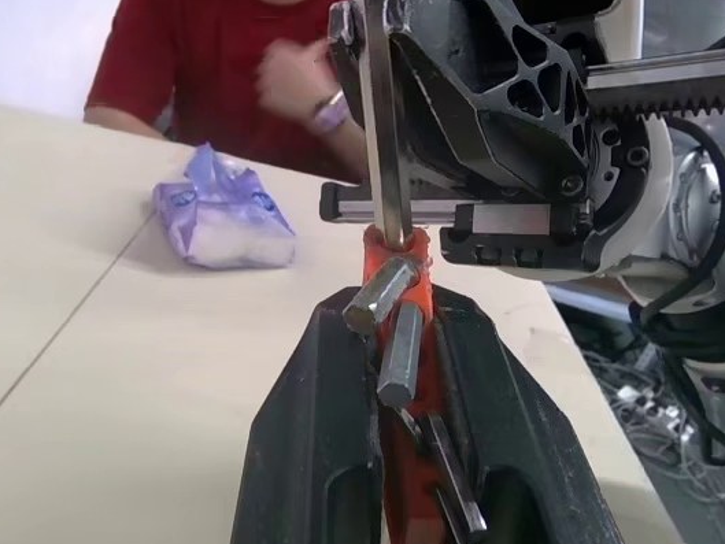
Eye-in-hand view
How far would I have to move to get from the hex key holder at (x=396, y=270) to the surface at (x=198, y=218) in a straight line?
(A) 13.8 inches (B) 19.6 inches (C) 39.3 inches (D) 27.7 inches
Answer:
A
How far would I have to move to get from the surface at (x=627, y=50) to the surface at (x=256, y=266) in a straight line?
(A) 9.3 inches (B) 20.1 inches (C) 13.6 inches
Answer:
C
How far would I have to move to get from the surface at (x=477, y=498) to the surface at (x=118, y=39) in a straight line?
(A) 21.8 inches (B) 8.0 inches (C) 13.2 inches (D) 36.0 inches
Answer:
D
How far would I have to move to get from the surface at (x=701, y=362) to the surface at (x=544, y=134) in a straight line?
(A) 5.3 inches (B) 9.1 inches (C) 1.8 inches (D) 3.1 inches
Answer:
B
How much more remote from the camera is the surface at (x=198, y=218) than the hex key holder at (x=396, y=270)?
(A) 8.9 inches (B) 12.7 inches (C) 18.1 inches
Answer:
B
